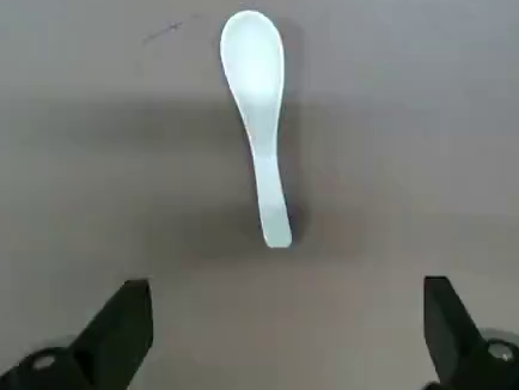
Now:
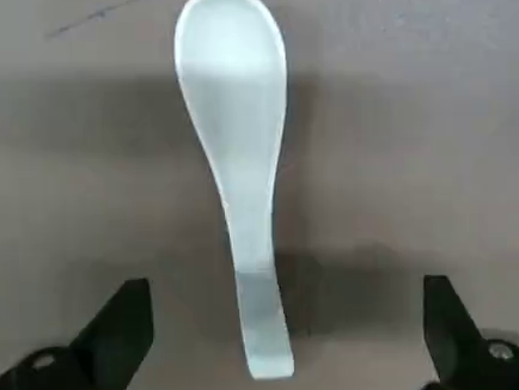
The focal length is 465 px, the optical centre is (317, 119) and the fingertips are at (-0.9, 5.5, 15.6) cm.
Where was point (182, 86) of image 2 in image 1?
[230, 87]
